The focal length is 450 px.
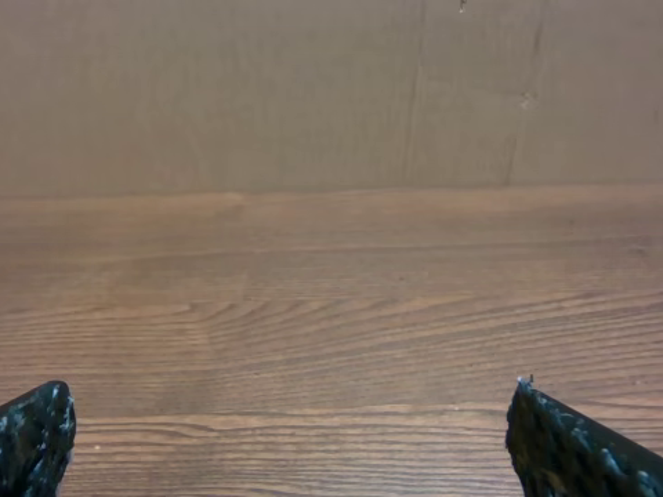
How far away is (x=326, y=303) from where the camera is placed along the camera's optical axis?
403 millimetres

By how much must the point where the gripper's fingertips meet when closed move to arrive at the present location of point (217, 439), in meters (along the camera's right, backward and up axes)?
(-0.064, -0.183, -0.087)

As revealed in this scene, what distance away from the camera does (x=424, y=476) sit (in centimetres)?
26.3

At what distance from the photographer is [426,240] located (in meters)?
0.51

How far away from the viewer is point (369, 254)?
0.48 meters

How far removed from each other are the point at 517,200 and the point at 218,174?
39.7 centimetres

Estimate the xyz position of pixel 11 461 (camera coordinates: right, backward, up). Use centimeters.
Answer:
(-5.4, -7.1, -3.6)

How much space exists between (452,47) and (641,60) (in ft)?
0.79

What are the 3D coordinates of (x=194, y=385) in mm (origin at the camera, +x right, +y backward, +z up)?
(-99, -315, -99)

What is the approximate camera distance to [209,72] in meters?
0.54

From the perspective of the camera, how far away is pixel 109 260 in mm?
458

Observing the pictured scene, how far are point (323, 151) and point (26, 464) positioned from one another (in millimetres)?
555

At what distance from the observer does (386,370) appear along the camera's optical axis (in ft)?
1.10

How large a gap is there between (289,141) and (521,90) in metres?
0.30

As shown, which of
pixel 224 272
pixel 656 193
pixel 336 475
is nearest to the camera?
pixel 336 475

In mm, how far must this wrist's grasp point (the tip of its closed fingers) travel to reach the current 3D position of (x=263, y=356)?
256

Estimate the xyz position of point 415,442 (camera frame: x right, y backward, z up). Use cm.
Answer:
(5.1, -28.2, -12.1)

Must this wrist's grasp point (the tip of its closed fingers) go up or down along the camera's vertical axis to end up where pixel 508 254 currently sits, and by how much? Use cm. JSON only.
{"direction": "up", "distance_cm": 2.7}

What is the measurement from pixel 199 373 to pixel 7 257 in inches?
11.67

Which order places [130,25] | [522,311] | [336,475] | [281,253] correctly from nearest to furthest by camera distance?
[336,475] < [522,311] < [281,253] < [130,25]

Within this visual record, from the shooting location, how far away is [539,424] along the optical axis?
3.42 inches

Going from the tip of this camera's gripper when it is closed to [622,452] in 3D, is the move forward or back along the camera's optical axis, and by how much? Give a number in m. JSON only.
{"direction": "back", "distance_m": 0.026}

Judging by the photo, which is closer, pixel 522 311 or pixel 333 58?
pixel 522 311

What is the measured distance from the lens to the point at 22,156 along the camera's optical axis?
0.57 meters

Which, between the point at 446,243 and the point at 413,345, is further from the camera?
the point at 446,243

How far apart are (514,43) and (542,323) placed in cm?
36.1

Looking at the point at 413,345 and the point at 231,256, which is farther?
the point at 231,256
